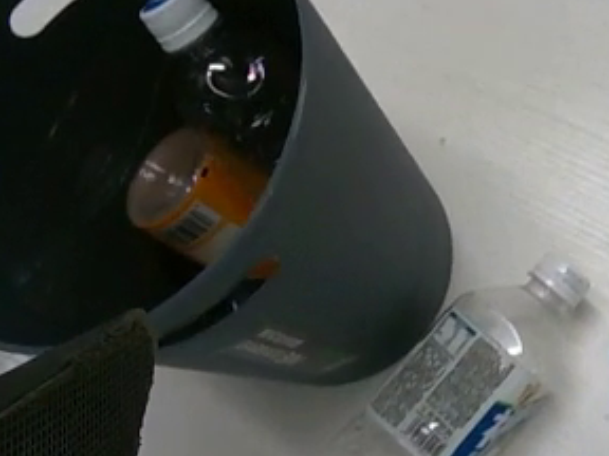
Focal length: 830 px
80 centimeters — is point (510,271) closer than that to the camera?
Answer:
Yes
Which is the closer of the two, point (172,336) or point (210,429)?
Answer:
Point (172,336)
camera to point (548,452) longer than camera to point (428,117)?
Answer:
No
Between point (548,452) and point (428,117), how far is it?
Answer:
22.5 centimeters
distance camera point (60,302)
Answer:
39.3 centimeters
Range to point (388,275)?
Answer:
40.6 centimeters
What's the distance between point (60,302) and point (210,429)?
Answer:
18.3 centimeters
